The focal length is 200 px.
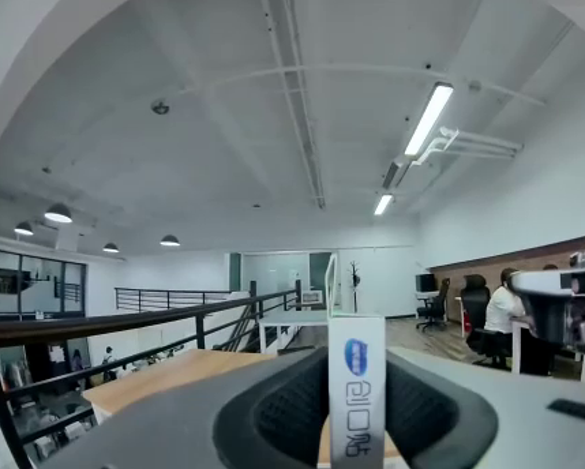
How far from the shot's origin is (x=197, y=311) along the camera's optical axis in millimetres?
1561

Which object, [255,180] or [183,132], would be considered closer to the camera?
[183,132]

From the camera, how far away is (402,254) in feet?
17.14

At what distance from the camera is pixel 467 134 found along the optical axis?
5.709ft

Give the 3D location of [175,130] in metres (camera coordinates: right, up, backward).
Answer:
(-1.934, 1.653, -3.086)

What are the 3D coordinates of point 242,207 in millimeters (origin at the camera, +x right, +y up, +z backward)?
(-1561, 818, -6471)

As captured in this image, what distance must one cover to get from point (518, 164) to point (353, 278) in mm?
4538

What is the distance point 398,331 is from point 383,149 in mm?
3745

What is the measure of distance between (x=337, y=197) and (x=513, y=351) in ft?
16.04

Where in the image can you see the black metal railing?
(97,326)

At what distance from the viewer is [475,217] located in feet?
9.11

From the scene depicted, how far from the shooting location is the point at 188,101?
8.422 feet

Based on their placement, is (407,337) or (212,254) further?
(212,254)

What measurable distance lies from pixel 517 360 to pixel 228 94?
432.7 centimetres

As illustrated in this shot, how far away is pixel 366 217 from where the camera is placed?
5.69 meters

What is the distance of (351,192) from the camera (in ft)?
16.59

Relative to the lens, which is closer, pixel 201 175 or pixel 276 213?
pixel 201 175

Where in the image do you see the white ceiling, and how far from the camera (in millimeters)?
[288, 67], 1672 millimeters

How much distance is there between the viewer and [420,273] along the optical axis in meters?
4.97
